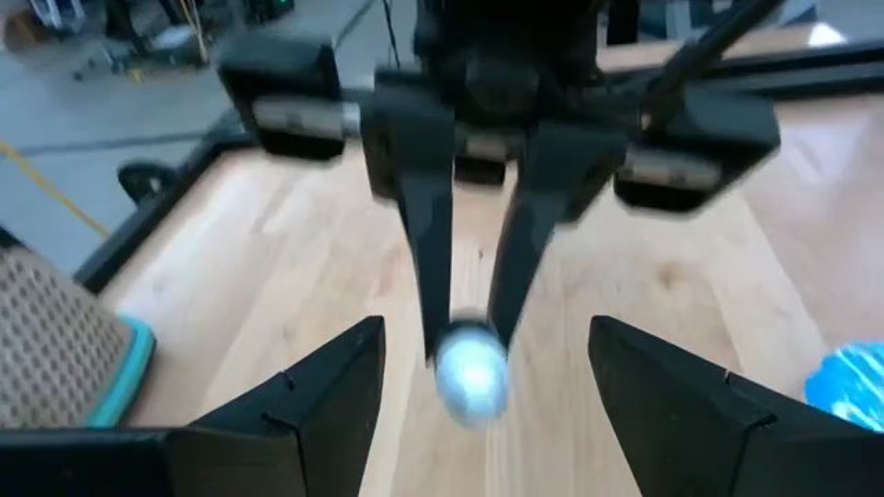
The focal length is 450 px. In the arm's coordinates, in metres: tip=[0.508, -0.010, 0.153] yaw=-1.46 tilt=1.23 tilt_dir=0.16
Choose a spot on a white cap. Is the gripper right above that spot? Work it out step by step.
White cap: at (470, 372)
Going straight down, the gripper lands at: (489, 344)
Error right in the image ≈ -0.005 m
Error up in the image ≈ -0.009 m
Image right, in the arm's axes = (cos(yaw), sin(yaw)) = (cos(-1.46), sin(-1.46)) = (0.111, -0.994)
Image up, in the arm's axes = (-sin(yaw), cos(yaw)) = (0.994, 0.111)
Move = error right × image right + error up × image up = -0.005 × (0.111, -0.994) + (-0.009) × (0.994, 0.111) = (-0.010, 0.004) m
Goal = tip + move = (0.508, -0.010) + (-0.010, 0.004) = (0.498, -0.006) m
Length of the move = √((-0.010)² + 0.004²) = 0.011 m
Lined up (within 0.02 m)? 0.011 < 0.02, so yes
